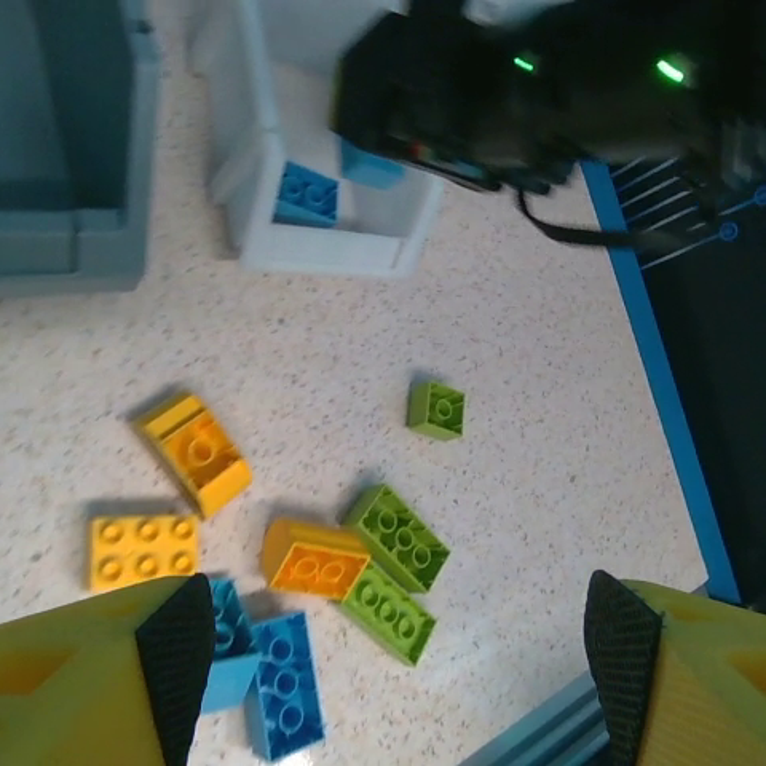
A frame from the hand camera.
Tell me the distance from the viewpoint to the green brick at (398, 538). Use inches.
14.9 in.

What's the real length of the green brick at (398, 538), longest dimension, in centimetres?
6.7 cm.

